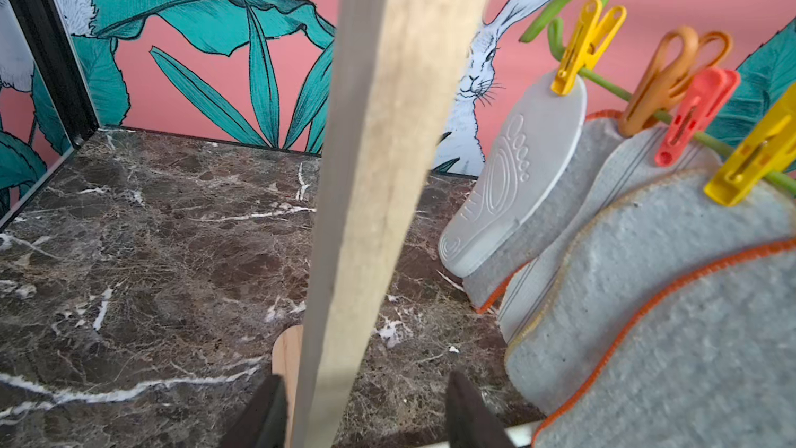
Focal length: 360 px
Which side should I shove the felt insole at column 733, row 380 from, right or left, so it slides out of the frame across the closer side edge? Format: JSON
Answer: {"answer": "left"}
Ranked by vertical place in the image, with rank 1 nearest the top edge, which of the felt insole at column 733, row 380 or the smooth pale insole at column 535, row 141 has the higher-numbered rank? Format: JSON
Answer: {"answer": "the felt insole"}
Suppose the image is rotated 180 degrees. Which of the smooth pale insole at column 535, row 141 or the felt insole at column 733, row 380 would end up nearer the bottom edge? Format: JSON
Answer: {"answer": "the smooth pale insole"}
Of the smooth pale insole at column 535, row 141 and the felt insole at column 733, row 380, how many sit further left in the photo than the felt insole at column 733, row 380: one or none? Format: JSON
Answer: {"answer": "one"}
